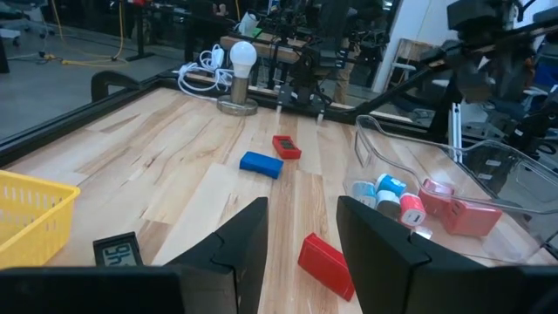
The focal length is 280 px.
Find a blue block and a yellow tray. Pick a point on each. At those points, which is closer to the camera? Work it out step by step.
Blue block: pixel (258, 162), depth: about 43.7 cm
Yellow tray: pixel (37, 200), depth: about 24.7 cm
Depths: 24.7 < 43.7
Closer: yellow tray
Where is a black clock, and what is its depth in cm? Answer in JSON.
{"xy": [115, 249], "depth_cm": 25.3}
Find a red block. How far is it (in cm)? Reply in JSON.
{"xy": [469, 219], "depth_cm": 37.5}
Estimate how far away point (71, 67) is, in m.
3.56
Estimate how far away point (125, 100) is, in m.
0.59
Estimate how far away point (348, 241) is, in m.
0.09
